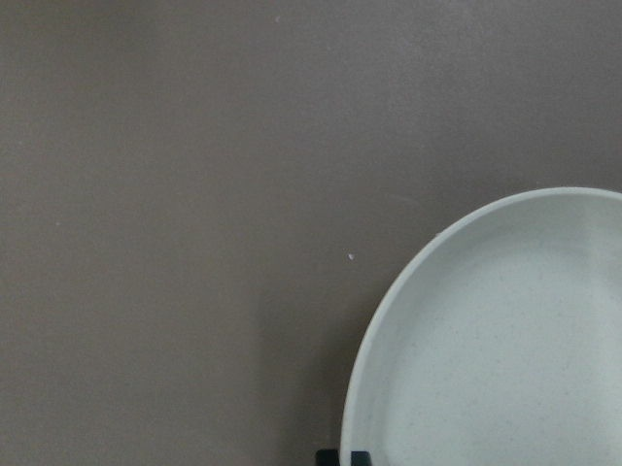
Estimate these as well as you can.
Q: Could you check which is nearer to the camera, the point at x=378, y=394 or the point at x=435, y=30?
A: point at x=378, y=394
